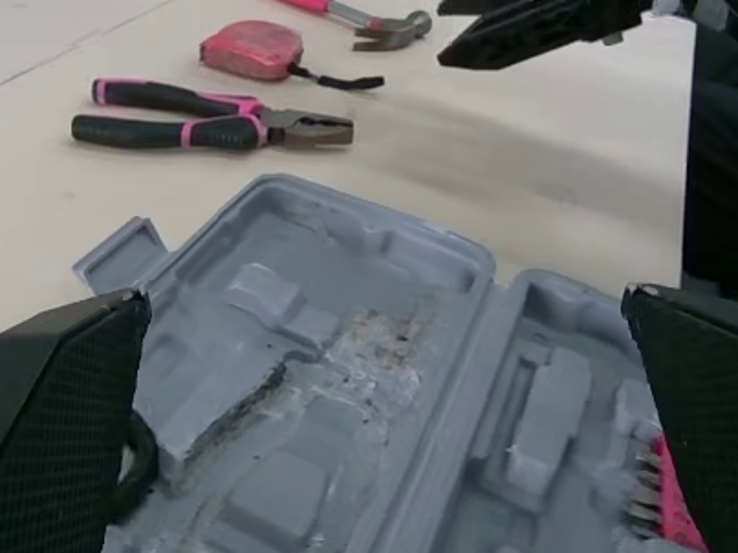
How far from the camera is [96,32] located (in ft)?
1.604

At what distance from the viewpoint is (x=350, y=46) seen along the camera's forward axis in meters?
0.530

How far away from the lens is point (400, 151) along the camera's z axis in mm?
421

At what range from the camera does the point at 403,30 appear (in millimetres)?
530

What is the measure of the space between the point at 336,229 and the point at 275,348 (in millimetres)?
82

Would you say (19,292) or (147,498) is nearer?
(147,498)

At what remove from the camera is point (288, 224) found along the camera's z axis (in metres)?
0.336

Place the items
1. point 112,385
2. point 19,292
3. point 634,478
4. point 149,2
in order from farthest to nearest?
point 149,2, point 19,292, point 634,478, point 112,385

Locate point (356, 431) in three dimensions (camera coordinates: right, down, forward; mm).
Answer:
(-5, 54, 253)

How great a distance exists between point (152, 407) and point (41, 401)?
7.30 inches

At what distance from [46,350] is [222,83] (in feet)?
1.355

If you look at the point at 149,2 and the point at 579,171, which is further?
the point at 149,2

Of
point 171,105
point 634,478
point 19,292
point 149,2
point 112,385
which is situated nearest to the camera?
point 112,385

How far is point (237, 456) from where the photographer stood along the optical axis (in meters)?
0.237

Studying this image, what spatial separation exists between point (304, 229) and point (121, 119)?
0.129m

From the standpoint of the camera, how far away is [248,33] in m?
0.475

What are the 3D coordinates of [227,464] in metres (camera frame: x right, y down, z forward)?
(-0.047, 0.061, 0.235)

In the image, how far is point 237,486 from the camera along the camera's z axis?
229mm

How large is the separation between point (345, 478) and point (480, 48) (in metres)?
0.240

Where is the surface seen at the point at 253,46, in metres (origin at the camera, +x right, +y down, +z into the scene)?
(-0.076, -0.150, 0.464)

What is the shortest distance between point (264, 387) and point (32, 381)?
0.190m

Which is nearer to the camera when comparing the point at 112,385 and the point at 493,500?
the point at 112,385

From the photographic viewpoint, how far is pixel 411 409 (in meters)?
0.262
